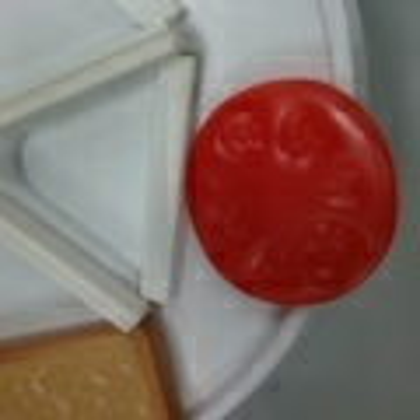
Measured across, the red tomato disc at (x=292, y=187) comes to sixty-three millimetres.
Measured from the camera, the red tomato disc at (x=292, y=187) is one hundred fifty-six millimetres away.
